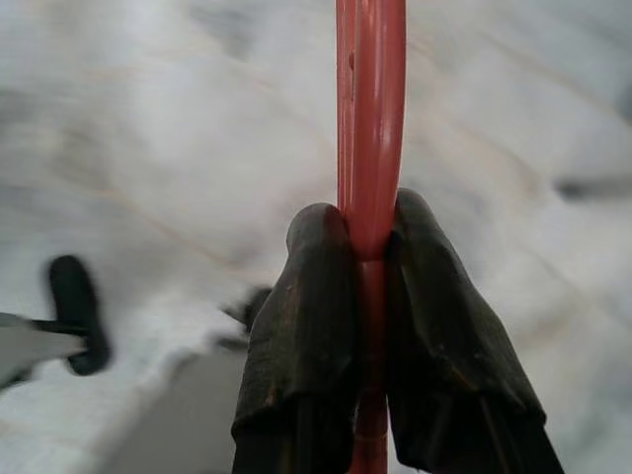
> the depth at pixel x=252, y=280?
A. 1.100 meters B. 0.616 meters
B.
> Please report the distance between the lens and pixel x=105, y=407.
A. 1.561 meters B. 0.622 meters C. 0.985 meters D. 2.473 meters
B.
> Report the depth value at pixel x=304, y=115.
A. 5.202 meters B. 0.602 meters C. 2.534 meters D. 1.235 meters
B.
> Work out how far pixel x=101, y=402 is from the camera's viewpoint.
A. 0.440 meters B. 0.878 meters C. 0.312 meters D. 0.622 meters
D.
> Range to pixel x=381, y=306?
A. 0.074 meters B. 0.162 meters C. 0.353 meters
A.
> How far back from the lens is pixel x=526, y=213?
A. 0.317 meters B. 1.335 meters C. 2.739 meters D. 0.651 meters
D.
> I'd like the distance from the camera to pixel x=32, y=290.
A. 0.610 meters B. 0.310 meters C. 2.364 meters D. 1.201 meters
A.
